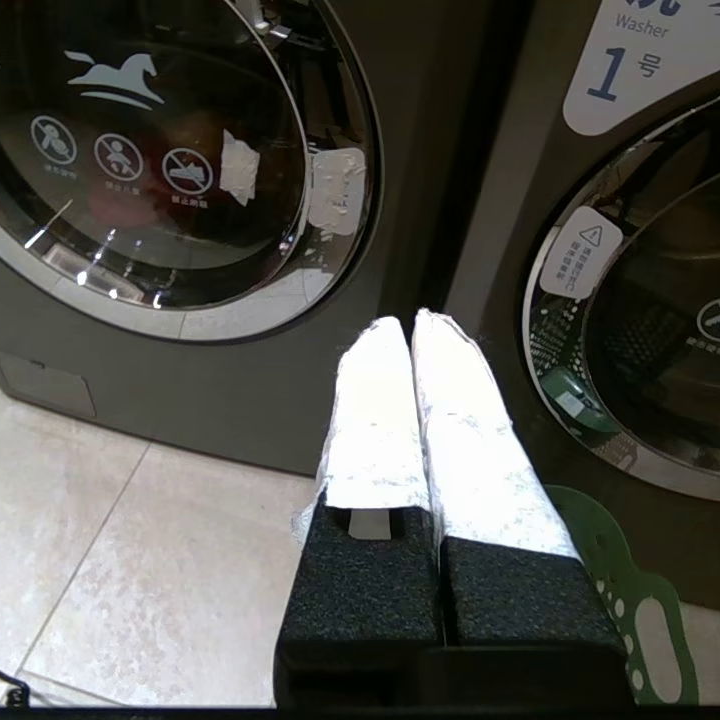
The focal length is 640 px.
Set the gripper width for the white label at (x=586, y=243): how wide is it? 0.056 metres.
